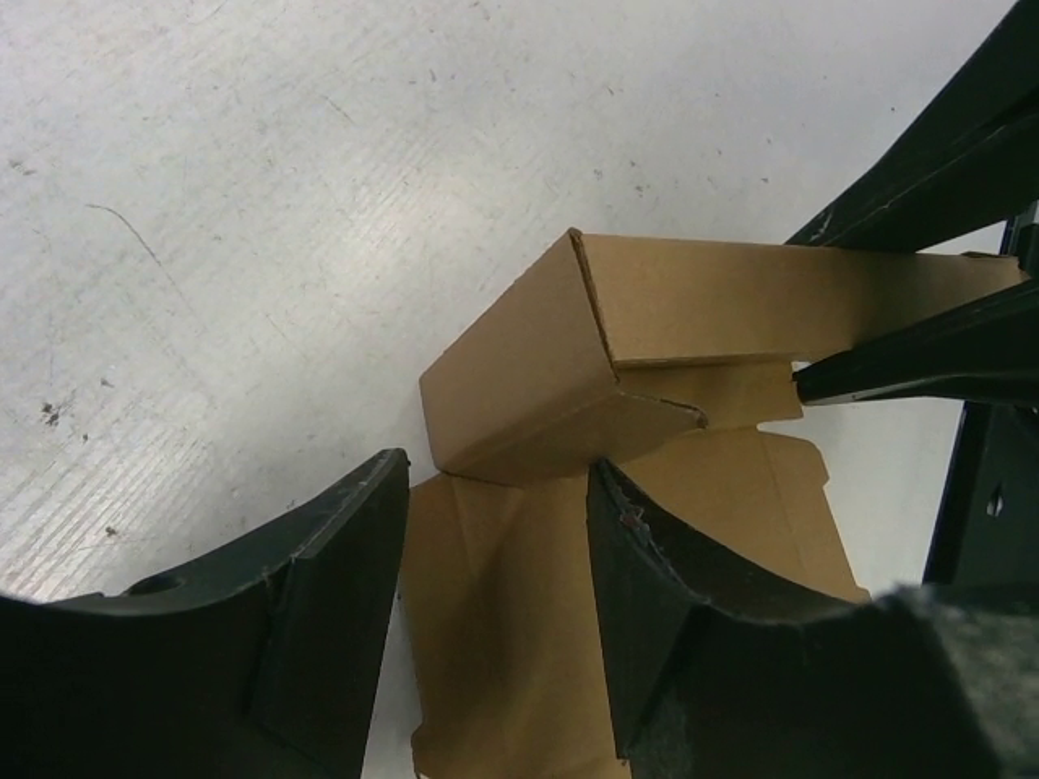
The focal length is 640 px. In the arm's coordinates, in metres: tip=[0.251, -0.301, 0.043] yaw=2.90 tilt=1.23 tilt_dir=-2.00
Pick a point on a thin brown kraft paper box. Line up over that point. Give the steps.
Thin brown kraft paper box: at (499, 601)
Going straight down, the gripper lands at: (494, 470)
Error right in the picture ≈ 0.012 m
Error up in the picture ≈ -0.029 m
Picture right, in the arm's axes = (cos(yaw), sin(yaw)) = (cos(2.90), sin(2.90)) = (-0.971, 0.239)
Picture up, in the arm's axes = (-sin(yaw), cos(yaw)) = (-0.239, -0.971)
Move = error right × picture right + error up × picture up = 0.012 × (-0.971, 0.239) + (-0.029) × (-0.239, -0.971) = (-0.005, 0.031) m
New position = tip + move = (0.251, -0.301) + (-0.005, 0.031) = (0.246, -0.270) m
Length of the move = √((-0.005)² + 0.031²) = 0.031 m
Lined up already (within 0.02 m)? 0.031 ≥ 0.02, so no
